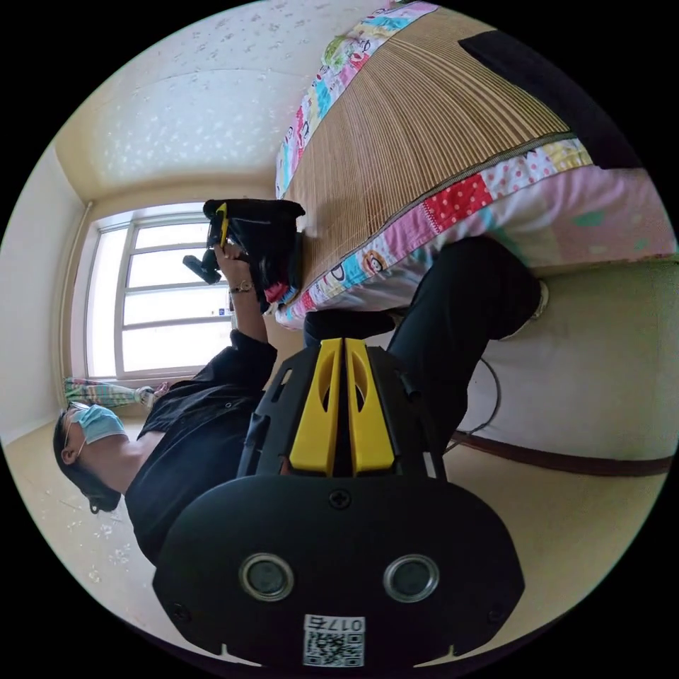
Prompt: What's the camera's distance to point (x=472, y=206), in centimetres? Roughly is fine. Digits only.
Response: 19

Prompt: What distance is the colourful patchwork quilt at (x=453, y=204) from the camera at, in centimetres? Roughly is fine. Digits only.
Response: 21

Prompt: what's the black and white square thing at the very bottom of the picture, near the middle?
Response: a qr code label

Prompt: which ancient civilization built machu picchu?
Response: machu picchu was built by the inca in the 15th century.

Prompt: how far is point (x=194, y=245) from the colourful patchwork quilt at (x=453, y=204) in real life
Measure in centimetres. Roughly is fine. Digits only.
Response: 238

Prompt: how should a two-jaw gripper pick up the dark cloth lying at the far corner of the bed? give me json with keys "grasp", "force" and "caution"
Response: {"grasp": "pinch a fold or loose edge of the cloth between the jaws", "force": "gentle but firm enough that it doesn't slip", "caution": "lift slowly so the mat underneath isn't dragged along"}

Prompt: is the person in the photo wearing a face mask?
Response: yes, they have a light blue mask on.

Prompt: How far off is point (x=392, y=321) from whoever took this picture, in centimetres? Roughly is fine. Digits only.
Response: 96

